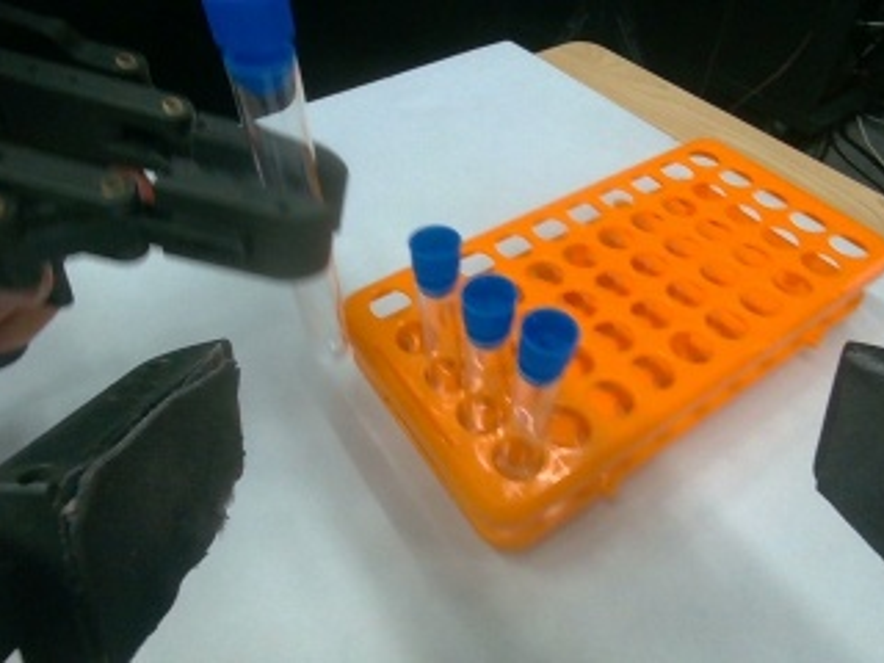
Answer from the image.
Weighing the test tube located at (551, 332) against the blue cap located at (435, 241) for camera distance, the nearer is the test tube.
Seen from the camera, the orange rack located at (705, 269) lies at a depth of 11 inches.
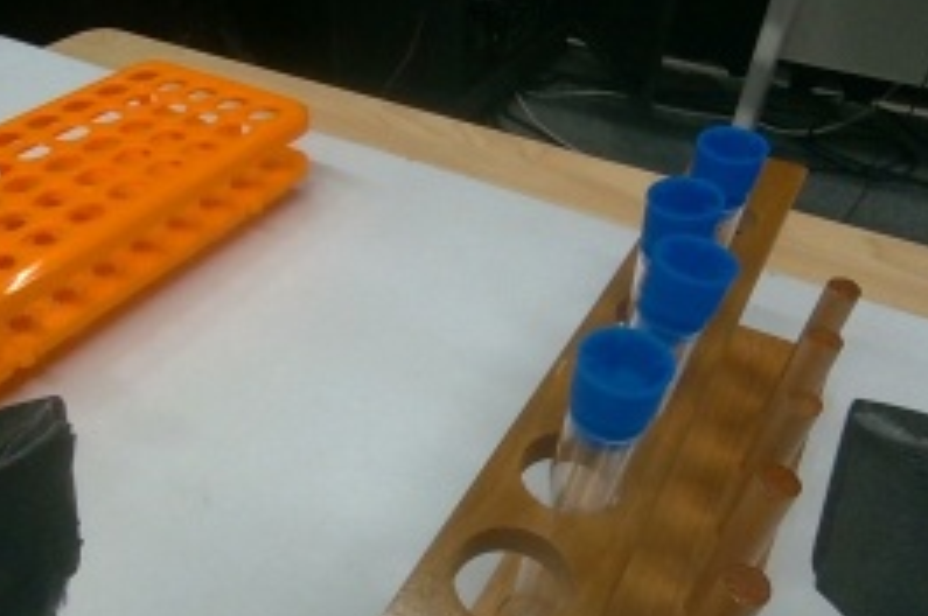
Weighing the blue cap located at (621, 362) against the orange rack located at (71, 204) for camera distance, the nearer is the blue cap.
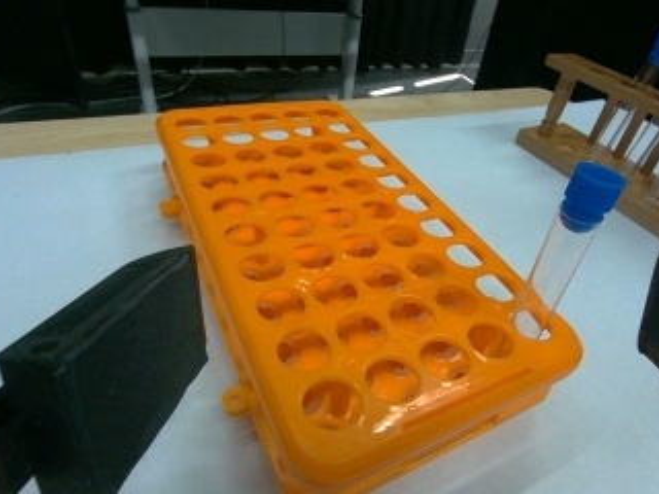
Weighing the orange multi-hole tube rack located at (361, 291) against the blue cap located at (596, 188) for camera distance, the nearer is the blue cap.
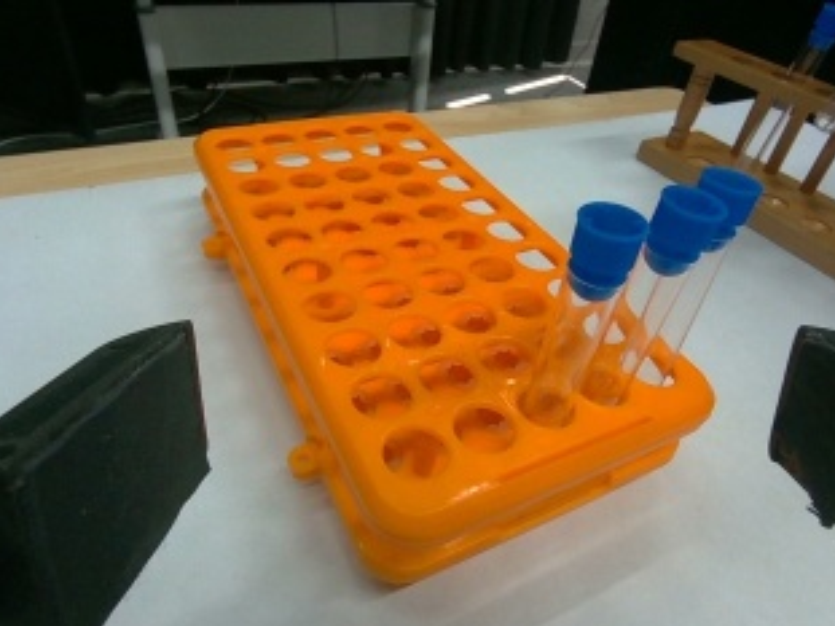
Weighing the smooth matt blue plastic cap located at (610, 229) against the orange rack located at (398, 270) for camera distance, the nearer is the smooth matt blue plastic cap.
